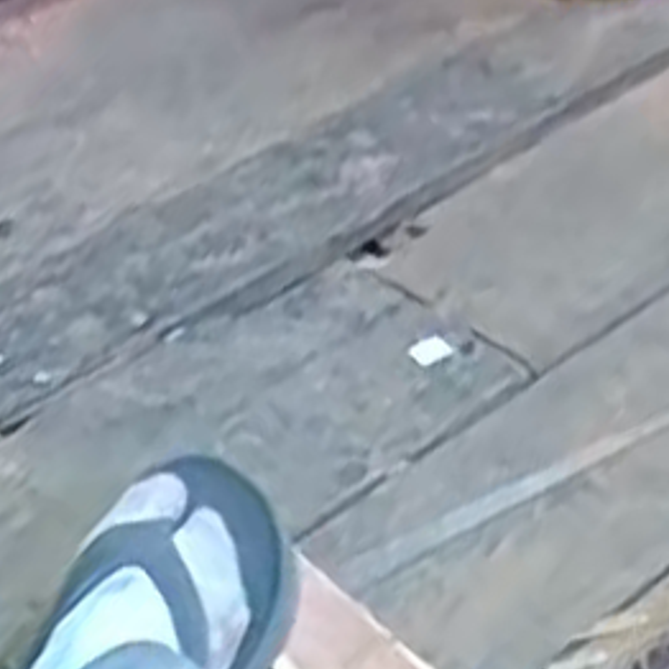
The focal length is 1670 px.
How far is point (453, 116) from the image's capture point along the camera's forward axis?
50.22 inches

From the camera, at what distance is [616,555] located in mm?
905

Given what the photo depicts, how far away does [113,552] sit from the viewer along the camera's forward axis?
31.65 inches

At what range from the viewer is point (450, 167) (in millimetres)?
1216

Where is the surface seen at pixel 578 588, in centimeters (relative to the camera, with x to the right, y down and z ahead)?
(13.1, 13.7, 89.0)

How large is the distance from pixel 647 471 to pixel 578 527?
0.065 meters

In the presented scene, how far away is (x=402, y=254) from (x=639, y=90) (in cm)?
27.8

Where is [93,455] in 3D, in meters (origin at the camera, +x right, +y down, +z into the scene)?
(-0.142, 0.072, 0.995)

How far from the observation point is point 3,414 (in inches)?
40.32

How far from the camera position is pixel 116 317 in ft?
3.601

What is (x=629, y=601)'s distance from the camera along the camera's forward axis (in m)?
0.877

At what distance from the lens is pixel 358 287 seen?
111.9cm

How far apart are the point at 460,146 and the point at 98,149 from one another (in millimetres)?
273

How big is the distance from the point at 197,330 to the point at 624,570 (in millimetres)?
341

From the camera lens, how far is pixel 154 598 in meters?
0.775

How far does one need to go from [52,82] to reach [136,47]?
0.238 ft

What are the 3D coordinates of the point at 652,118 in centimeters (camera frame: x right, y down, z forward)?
(24.4, -16.5, 126.7)
